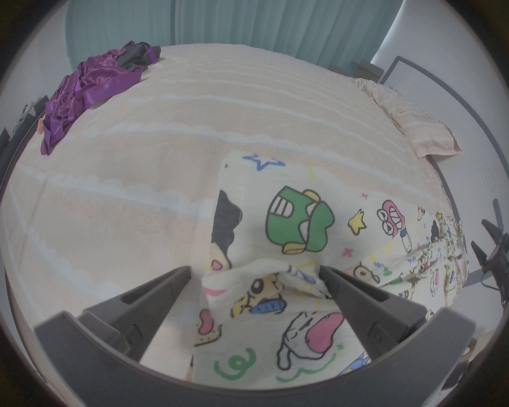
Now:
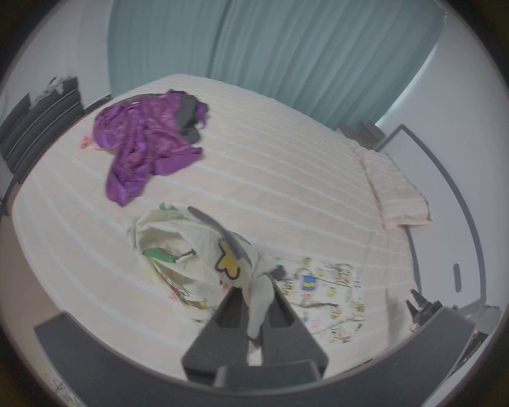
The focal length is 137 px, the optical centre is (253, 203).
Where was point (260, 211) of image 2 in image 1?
[218, 98]
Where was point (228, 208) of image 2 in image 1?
[159, 104]
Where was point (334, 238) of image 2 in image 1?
[365, 142]
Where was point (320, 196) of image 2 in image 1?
[324, 97]
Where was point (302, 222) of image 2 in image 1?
[303, 112]
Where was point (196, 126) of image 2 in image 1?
[146, 66]
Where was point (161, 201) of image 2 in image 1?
[79, 130]
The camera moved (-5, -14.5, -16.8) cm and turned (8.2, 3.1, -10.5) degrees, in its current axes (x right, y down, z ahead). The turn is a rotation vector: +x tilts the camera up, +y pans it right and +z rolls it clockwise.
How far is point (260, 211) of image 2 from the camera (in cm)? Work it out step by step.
Same point in image 1: (218, 98)
Lens distortion: too large to triangulate
Depth ≈ 34.0 cm
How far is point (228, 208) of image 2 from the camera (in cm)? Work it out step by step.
Same point in image 1: (159, 104)
Lens distortion: too large to triangulate
Depth ≈ 31.7 cm
